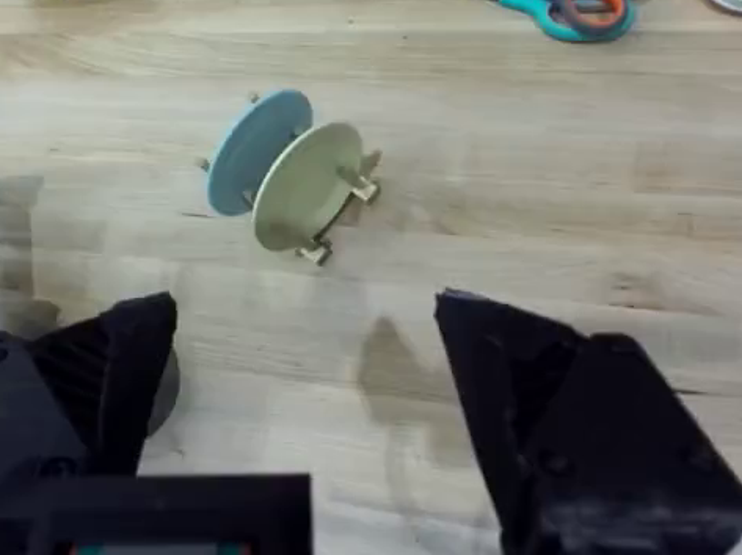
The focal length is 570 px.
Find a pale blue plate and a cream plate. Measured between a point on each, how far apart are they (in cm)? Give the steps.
Pale blue plate: pixel (256, 140), depth ≈ 42.1 cm
Cream plate: pixel (308, 182), depth ≈ 43.8 cm
Gap across the image ≈ 4.8 cm
Depth gap = 43.8 - 42.1 = 1.7 cm
Straight-line distance = √(gap across the image² + depth gap²) = √(4.8² + 1.7²) = 5.1 cm
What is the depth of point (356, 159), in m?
0.46
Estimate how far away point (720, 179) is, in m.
0.43
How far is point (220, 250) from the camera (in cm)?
52.2
